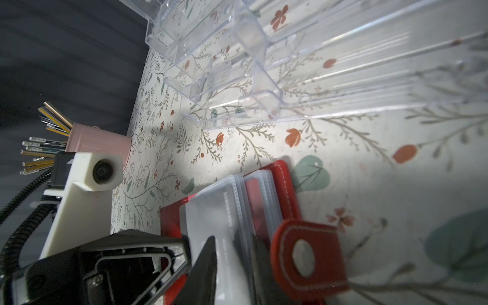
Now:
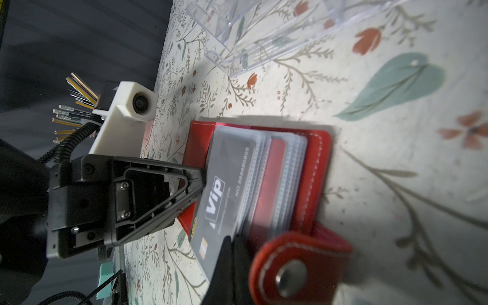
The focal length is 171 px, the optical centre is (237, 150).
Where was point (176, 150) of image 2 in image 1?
[154, 184]
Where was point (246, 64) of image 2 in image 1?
[215, 122]
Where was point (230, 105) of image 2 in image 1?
[202, 155]
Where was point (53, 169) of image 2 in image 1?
moved
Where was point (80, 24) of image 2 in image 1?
[55, 50]
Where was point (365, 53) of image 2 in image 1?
[292, 146]
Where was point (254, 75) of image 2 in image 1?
[221, 134]
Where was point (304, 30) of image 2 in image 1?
[256, 112]
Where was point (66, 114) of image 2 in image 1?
[37, 146]
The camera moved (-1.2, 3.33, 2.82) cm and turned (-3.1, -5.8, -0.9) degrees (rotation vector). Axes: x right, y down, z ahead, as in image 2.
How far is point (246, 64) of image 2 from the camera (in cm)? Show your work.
Match in image 1: (215, 122)
Lens distortion: small, but non-square pixels can throw off triangulation
Depth by eye: about 14.8 cm
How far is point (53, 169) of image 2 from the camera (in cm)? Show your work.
Match in image 1: it moved, so can't triangulate
Depth by eye: about 12.1 cm
